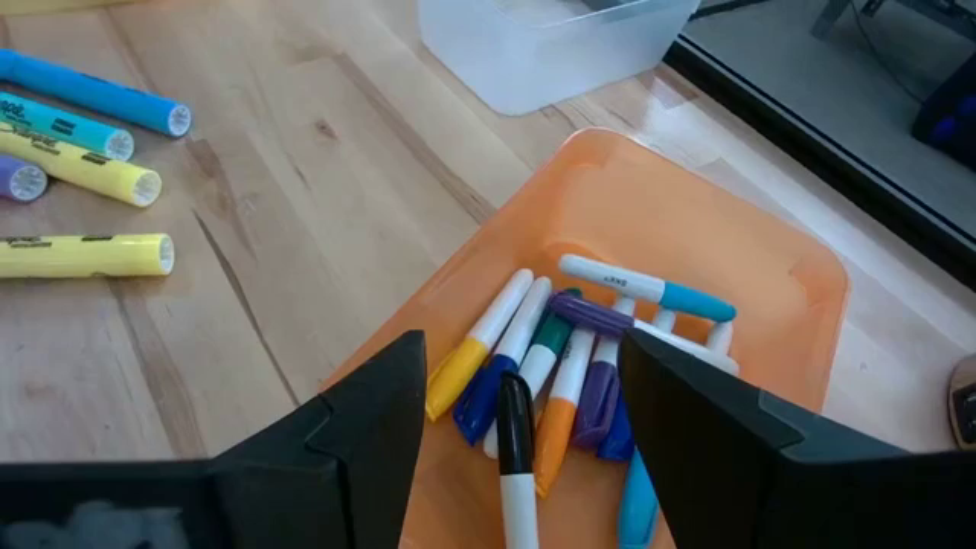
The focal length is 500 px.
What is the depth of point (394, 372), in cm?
8.4
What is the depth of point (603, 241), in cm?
26.3
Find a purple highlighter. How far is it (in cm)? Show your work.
Pixel: (22, 176)
Endpoints: (23, 160), (23, 202)
Apparent size = 202 − 160 = 42 px
Physical size ≈ 1.9 cm
Depth = focal length × physical size / apparent size = 500 × 1.9 / 42 = 22.6 cm
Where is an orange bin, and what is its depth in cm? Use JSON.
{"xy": [612, 206], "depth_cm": 24.9}
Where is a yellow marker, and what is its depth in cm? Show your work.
Pixel: (124, 253)
Endpoints: (87, 236), (87, 276)
Apparent size = 276 − 236 = 40 px
Physical size ≈ 1.7 cm
Depth = focal length × physical size / apparent size = 500 × 1.7 / 40 = 21.2 cm
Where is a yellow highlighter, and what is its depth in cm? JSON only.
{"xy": [455, 371], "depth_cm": 20.6}
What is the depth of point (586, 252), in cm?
26.8
